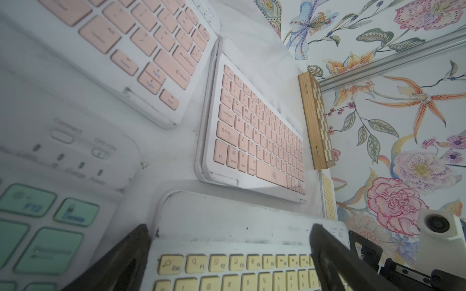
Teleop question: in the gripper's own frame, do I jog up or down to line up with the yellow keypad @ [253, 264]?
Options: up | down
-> down
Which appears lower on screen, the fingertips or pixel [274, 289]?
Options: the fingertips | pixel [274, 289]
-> pixel [274, 289]
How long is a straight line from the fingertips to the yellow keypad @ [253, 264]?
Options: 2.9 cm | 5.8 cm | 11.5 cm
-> 5.8 cm
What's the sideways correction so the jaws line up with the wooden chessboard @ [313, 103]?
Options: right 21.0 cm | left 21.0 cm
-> right 21.0 cm
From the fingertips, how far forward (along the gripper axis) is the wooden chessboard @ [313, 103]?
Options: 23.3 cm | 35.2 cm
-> 35.2 cm
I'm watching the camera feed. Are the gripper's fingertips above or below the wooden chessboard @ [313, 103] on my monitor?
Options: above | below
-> below
